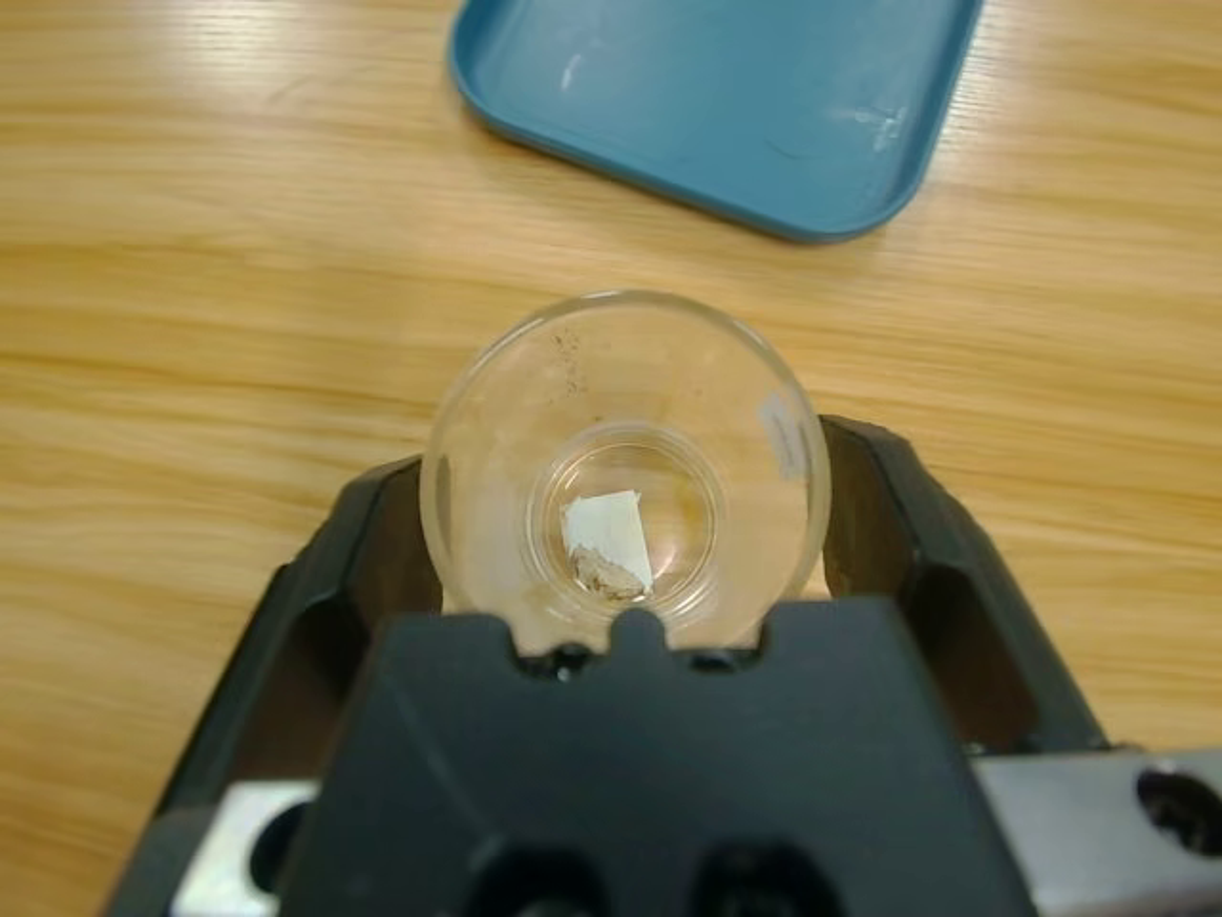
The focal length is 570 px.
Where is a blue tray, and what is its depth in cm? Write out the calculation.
Location: (787, 115)
Edges: (484, 120), (942, 120)
Apparent size = 942 - 484 = 458 px
Real size ≈ 15.8 cm
Distance from the camera = focal length * real size / apparent size = 570 * 15.8 / 458 = 19.7 cm
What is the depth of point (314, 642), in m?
0.08
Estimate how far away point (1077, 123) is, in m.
0.20
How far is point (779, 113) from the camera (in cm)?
20.0
